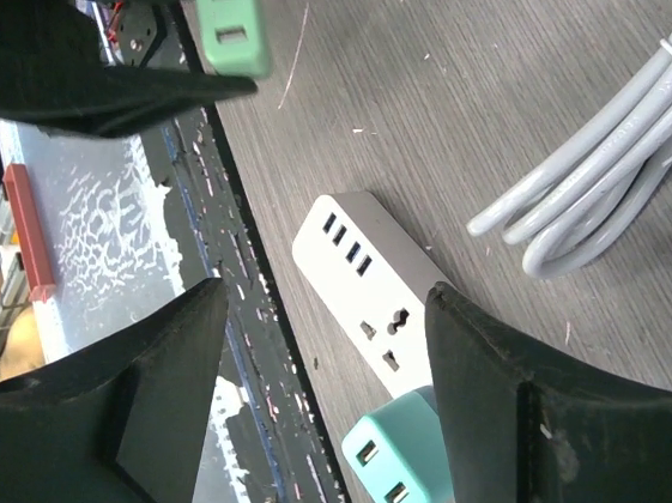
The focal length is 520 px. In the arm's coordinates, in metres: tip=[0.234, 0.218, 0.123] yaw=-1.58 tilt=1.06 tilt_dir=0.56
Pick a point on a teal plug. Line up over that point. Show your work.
Teal plug: pixel (393, 443)
Going straight down, the gripper lands at: (504, 258)
Offset right in the image ≈ -0.008 m
Offset up in the image ≈ -0.063 m
Image right, in the arm's axes = (cos(yaw), sin(yaw)) = (cos(-1.58), sin(-1.58)) = (-0.009, -1.000)
Image up, in the arm's axes = (-sin(yaw), cos(yaw)) = (1.000, -0.009)
Move = offset right × image right + offset up × image up = -0.008 × (-0.009, -1.000) + (-0.063) × (1.000, -0.009) = (-0.063, 0.009) m
Target = tip + move = (0.234, 0.218) + (-0.063, 0.009) = (0.171, 0.227) m
Length of the move = √((-0.063)² + 0.009²) = 0.064 m
Lined up already (within 0.02 m)? 0.064 ≥ 0.02, so no
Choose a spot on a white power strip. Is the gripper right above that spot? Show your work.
White power strip: pixel (371, 273)
Going straight down, the gripper lands at: (504, 258)
Offset right in the image ≈ -0.054 m
Offset up in the image ≈ -0.008 m
Image right, in the arm's axes = (cos(yaw), sin(yaw)) = (cos(-1.58), sin(-1.58)) = (-0.009, -1.000)
Image up, in the arm's axes = (-sin(yaw), cos(yaw)) = (1.000, -0.009)
Move = offset right × image right + offset up × image up = -0.054 × (-0.009, -1.000) + (-0.008) × (1.000, -0.009) = (-0.008, 0.054) m
Target = tip + move = (0.234, 0.218) + (-0.008, 0.054) = (0.226, 0.272) m
Length of the move = √((-0.008)² + 0.054²) = 0.055 m
Lined up (within 0.02 m)? 0.055 ≥ 0.02, so no
